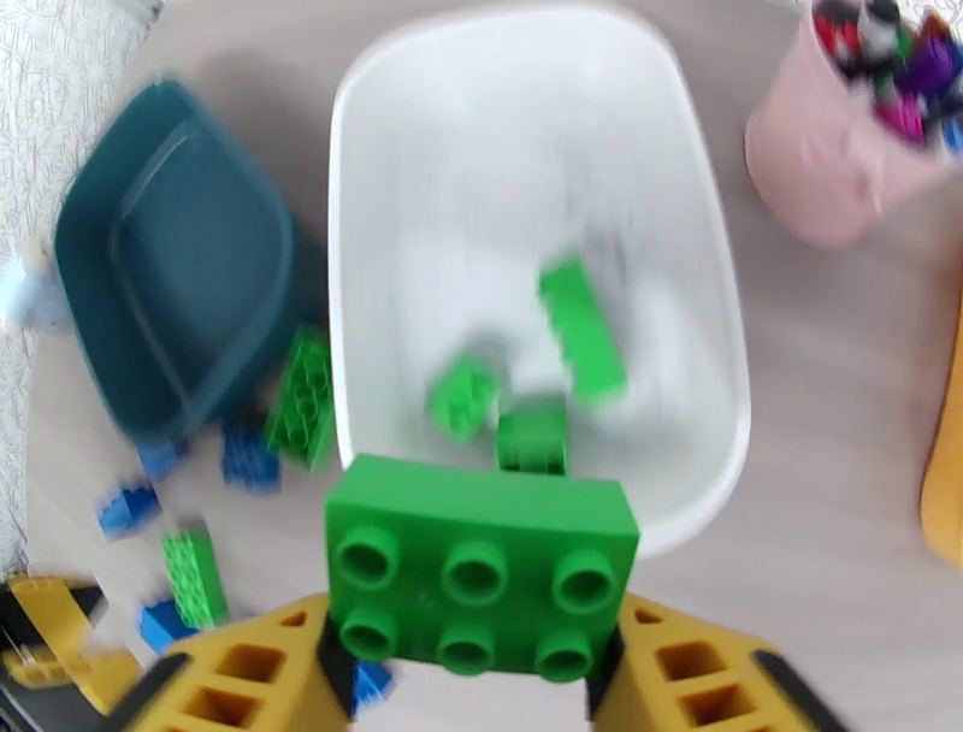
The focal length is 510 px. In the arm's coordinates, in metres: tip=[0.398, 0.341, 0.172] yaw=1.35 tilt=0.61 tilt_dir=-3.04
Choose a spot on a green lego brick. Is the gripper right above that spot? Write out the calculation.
Green lego brick: pixel (482, 579)
Going straight down, the gripper lands at: (491, 622)
Offset right in the picture ~ 0.004 m
Offset up in the picture ~ 0.016 m
Picture right, in the arm's axes = (cos(yaw), sin(yaw)) = (cos(1.35), sin(1.35)) = (0.219, 0.976)
Picture up, in the arm's axes = (-sin(yaw), cos(yaw)) = (-0.976, 0.219)
Move = offset right * picture right + offset up * picture up = 0.004 * (0.219, 0.976) + 0.016 * (-0.976, 0.219) = (-0.015, 0.007) m
Target = tip + move = (0.398, 0.341) + (-0.015, 0.007) = (0.383, 0.348) m
Distance to move = sqrt((-0.015)**2 + 0.007**2) = 0.017 m
Lined up (within 0.02 m)? 0.017 < 0.02, so yes
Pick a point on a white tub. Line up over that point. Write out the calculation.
White tub: pixel (482, 206)
Going straight down, the gripper lands at: (491, 622)
Offset right in the picture ~ -0.034 m
Offset up in the picture ~ 0.149 m
Picture right, in the arm's axes = (cos(yaw), sin(yaw)) = (cos(1.35), sin(1.35)) = (0.219, 0.976)
Picture up, in the arm's axes = (-sin(yaw), cos(yaw)) = (-0.976, 0.219)
Move = offset right * picture right + offset up * picture up = -0.034 * (0.219, 0.976) + 0.149 * (-0.976, 0.219) = (-0.153, -0.001) m
Target = tip + move = (0.398, 0.341) + (-0.153, -0.001) = (0.245, 0.340) m
Distance to move = sqrt((-0.153)**2 + (-0.001)**2) = 0.153 m
Lined up already (within 0.02 m)? 0.153 >= 0.02, so no
